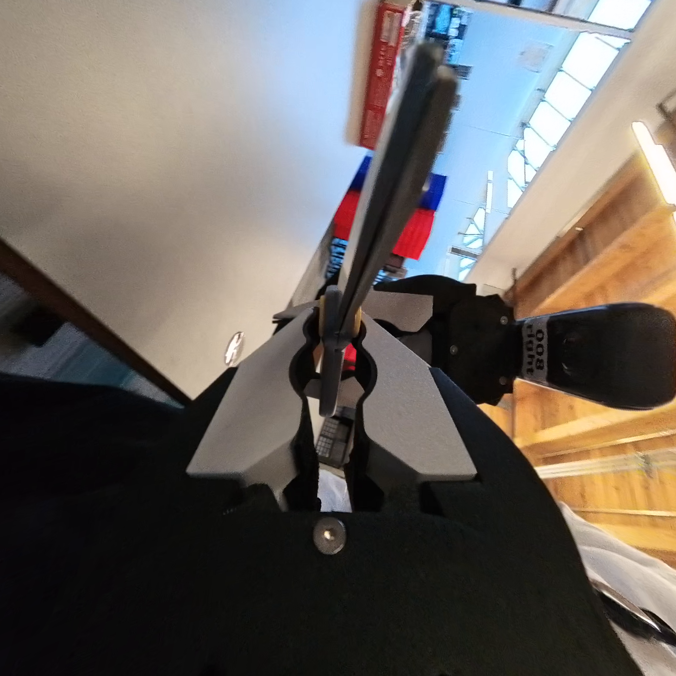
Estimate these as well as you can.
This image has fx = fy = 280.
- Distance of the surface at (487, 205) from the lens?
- 432.0cm
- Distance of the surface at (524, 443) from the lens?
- 352.0cm
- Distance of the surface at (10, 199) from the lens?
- 9.0cm
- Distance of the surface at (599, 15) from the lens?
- 270.1cm
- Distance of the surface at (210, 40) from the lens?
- 14.4cm
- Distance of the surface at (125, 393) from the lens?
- 21.5cm
